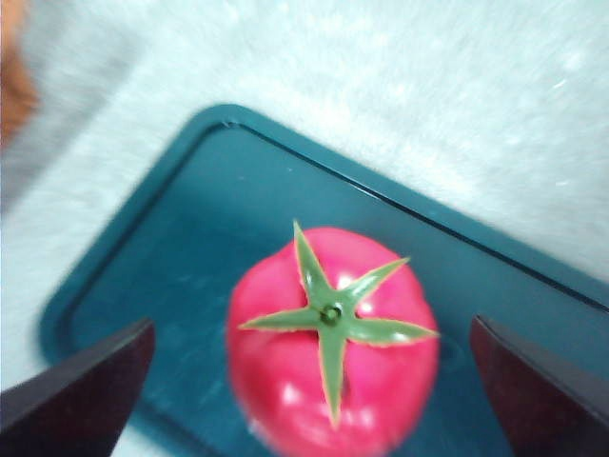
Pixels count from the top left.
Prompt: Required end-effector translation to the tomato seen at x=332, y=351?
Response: right 0.5 cm, down 0.9 cm and forward 0.1 cm

